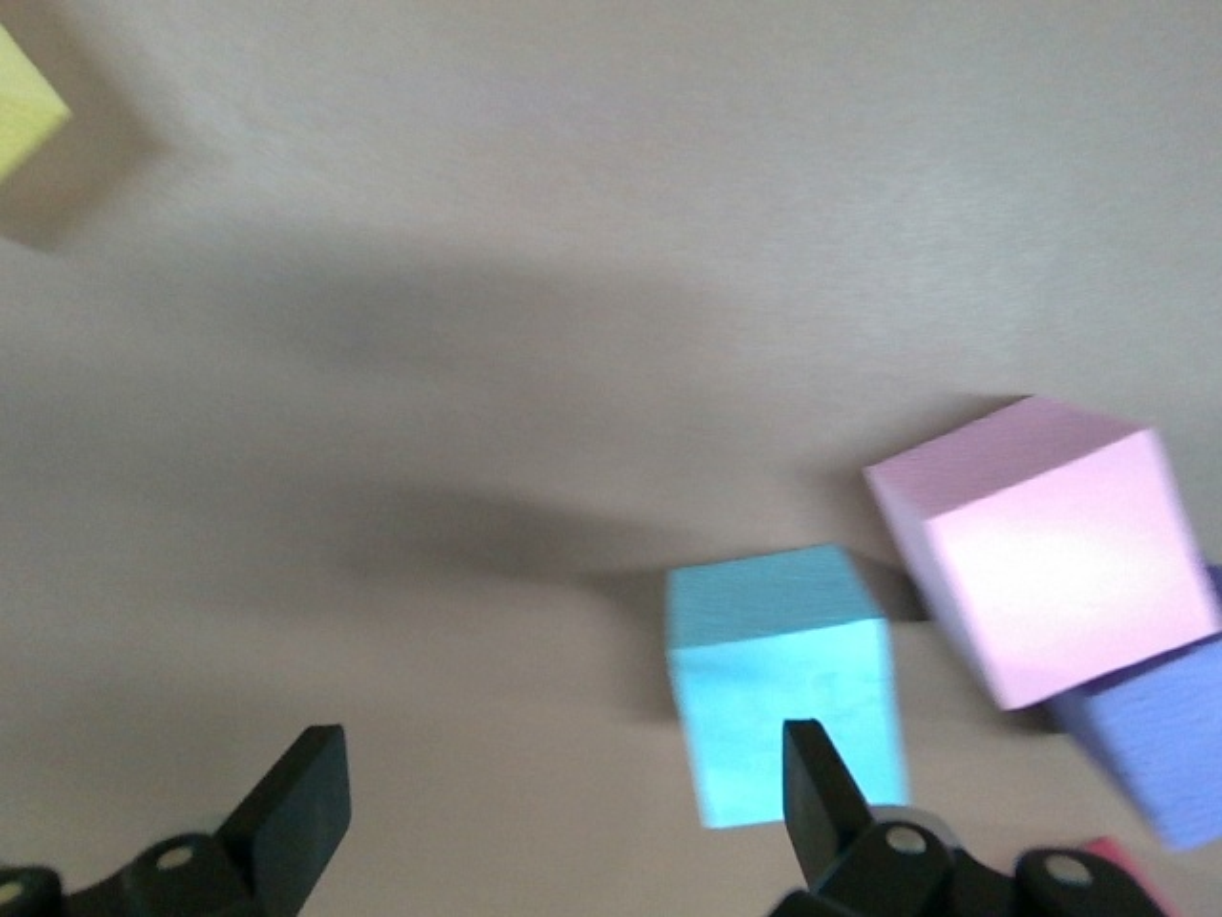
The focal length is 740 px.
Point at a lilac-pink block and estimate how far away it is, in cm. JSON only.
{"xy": [1037, 520], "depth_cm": 19.6}
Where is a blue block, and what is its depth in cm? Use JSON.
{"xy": [774, 635], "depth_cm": 21.2}
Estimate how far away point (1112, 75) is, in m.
0.219
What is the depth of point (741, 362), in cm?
24.6
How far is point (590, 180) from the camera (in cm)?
23.6
